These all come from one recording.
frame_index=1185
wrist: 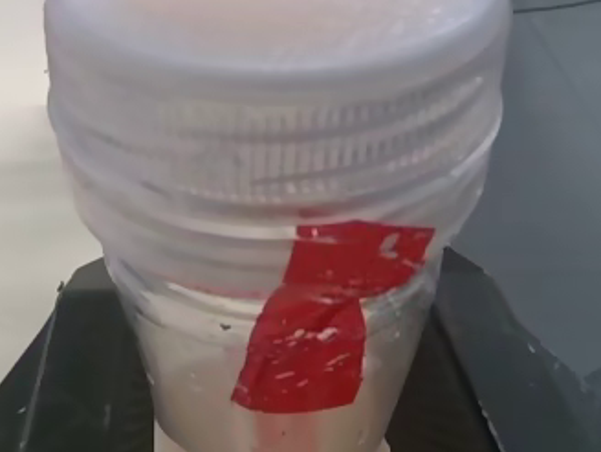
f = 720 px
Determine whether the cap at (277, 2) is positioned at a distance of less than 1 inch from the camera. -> nope
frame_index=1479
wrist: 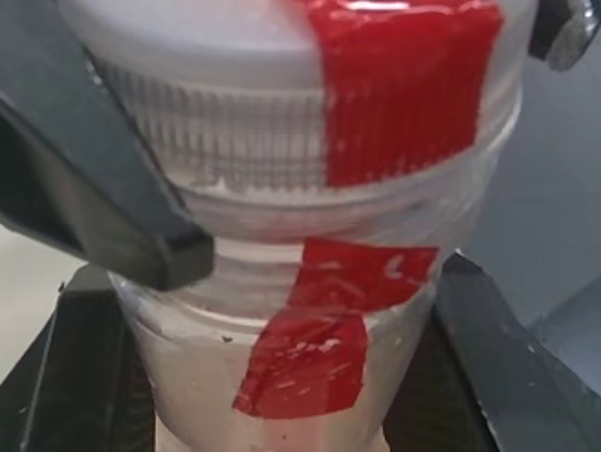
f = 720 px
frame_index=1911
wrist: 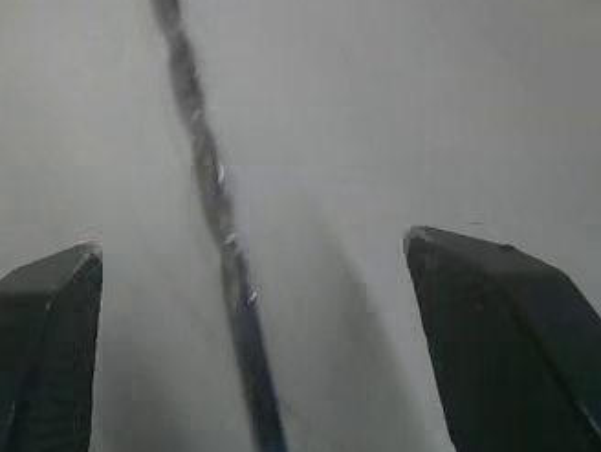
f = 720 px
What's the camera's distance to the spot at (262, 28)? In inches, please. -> 5.9 inches
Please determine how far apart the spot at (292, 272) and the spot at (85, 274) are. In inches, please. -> 1.9 inches
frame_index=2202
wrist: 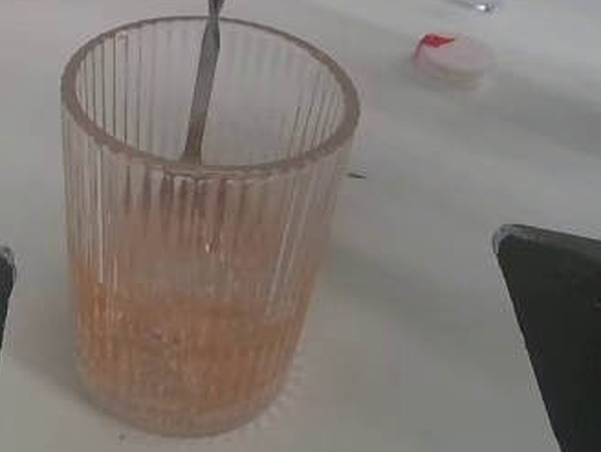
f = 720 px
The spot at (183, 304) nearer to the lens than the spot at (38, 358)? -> yep
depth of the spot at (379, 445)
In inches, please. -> 8.5 inches
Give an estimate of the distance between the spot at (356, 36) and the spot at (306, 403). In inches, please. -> 9.4 inches
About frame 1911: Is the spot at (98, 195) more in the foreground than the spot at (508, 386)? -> nope
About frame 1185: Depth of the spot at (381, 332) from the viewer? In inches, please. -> 2.5 inches
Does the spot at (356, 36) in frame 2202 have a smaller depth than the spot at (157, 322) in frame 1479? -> nope
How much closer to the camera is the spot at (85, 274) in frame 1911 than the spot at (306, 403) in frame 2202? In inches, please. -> 5.4 inches
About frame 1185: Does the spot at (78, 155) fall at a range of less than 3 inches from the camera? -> yep
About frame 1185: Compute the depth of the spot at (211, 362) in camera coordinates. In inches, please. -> 2.5 inches
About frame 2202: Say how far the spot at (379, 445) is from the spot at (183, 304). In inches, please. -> 3.2 inches
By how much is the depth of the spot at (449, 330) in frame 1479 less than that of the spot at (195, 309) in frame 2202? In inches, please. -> 4.1 inches
